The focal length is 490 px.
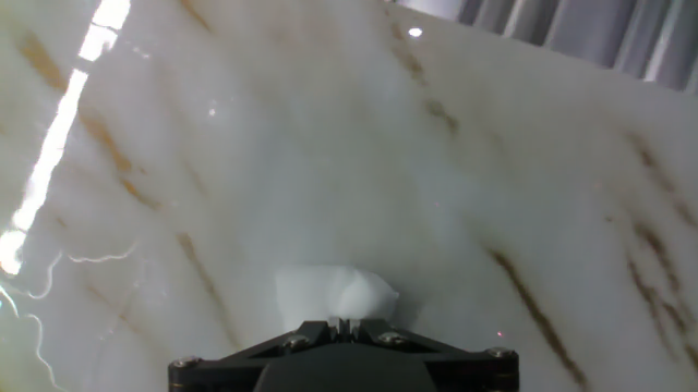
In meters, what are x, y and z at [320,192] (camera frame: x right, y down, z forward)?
(-0.018, 0.000, 0.277)

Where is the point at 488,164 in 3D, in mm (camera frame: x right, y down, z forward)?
(75, -15, 271)

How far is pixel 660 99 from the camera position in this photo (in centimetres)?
26.6

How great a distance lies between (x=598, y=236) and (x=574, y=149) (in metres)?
0.049

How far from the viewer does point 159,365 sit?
0.280 metres

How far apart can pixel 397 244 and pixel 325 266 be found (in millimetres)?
42

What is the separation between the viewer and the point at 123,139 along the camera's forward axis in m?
0.286

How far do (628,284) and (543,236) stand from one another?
0.051m

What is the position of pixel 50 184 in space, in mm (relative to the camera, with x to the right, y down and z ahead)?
(-175, -4, 288)

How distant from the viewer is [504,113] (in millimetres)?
271

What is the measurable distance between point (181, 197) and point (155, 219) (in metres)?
0.020

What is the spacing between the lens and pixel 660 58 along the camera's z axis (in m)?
0.267

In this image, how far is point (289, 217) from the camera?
0.278 m

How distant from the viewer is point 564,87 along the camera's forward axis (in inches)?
10.61

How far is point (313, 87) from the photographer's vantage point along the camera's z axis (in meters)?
0.279

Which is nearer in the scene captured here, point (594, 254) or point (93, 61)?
point (594, 254)

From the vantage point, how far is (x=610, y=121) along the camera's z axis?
0.267 meters

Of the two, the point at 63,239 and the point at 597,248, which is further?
the point at 63,239

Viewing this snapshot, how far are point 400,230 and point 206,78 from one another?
141 millimetres

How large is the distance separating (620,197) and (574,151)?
0.112 feet

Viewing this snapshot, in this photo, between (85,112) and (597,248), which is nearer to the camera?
(597,248)
